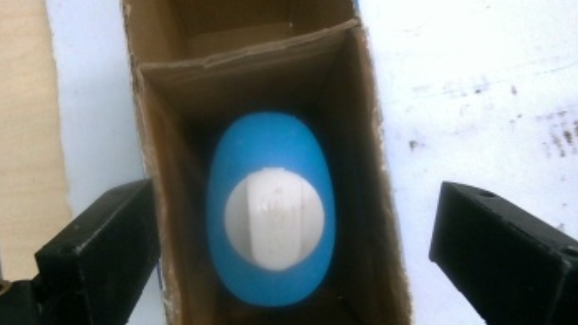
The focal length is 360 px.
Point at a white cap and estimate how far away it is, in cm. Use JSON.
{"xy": [274, 216], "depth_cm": 10.9}
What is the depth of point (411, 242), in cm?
30.5
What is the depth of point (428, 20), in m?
0.320
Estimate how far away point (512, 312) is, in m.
0.076
